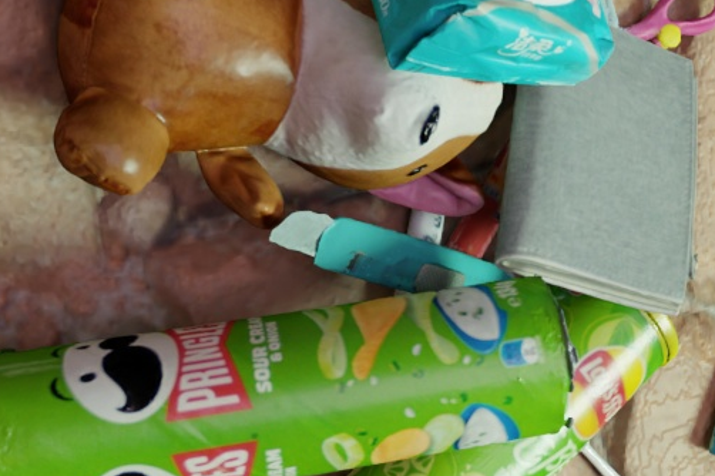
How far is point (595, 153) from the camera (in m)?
0.598
